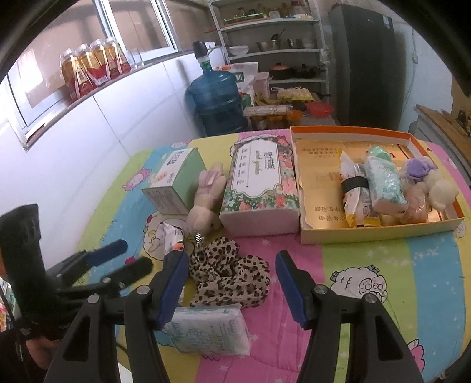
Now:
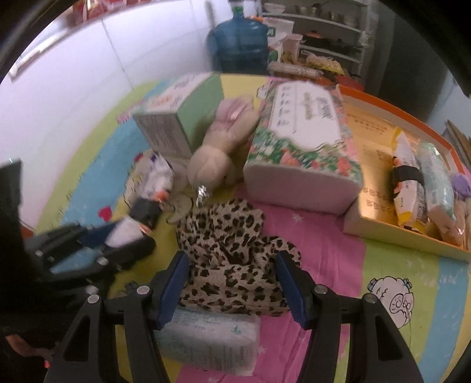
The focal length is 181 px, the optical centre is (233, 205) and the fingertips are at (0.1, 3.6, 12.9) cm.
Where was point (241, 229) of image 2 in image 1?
[224, 255]
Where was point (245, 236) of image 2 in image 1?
[227, 258]
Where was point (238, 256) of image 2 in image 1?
[225, 272]
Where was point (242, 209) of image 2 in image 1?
[222, 242]
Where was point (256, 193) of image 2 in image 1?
[233, 231]
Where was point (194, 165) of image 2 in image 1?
[190, 220]
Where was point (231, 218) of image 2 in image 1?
[217, 249]
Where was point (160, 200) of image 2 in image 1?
[178, 249]
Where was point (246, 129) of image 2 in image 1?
[219, 189]
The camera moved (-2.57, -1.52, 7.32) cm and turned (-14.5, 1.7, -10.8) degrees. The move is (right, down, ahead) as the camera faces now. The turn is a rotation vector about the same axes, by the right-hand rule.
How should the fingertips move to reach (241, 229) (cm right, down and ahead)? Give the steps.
Match in image 1: (224, 255)
Lens distortion: small
With the camera's turn undone = (224, 255) rotated by (14.5, -1.7, 10.8) degrees = (214, 205)
Parallax in x = 214 - 241 = -27 px
Pixels from centre = 214 - 233 = -19 px
Depth = (focal length * move right - pixels from centre * move ahead) / parallax = (181 * (-2.57) - (-19) * 7.32) / (-27) = (-465.17 - (-139.08)) / (-27) = -326.09 / (-27) = 12.1 cm
Right of the camera = (x - centre x) * depth / focal length = (241 - 233) * 12.1 / 181 = 0.5 cm
Down from the camera = (y - centre y) * depth / focal length = (229 - 205) * 12.1 / 181 = 1.6 cm
From the fingertips = (right, down, depth) - fingertips = (0.5, 1.6, 12.1) - (0.1, 3.6, 12.9) = (0.4, -2.0, -0.8) cm
Between the fingers? no
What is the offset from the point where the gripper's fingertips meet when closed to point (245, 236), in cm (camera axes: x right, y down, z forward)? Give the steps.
Match in image 1: (227, 258)
Lens distortion: small
With the camera's turn undone = (227, 258) rotated by (14.5, -1.7, 10.8) degrees = (217, 209)
Parallax in x = 217 - 245 = -28 px
Pixels from centre = 217 - 233 = -16 px
Depth = (focal length * move right - pixels from centre * move ahead) / parallax = (181 * (-2.57) - (-16) * 7.32) / (-28) = (-465.17 - (-117.12)) / (-28) = -348.05 / (-28) = 12.4 cm
Right of the camera = (x - centre x) * depth / focal length = (245 - 233) * 12.4 / 181 = 0.8 cm
Down from the camera = (y - centre y) * depth / focal length = (236 - 205) * 12.4 / 181 = 2.1 cm
From the fingertips = (right, down, depth) - fingertips = (0.8, 2.1, 12.4) - (0.1, 3.6, 12.9) = (0.7, -1.5, -0.5) cm
Between the fingers? maybe
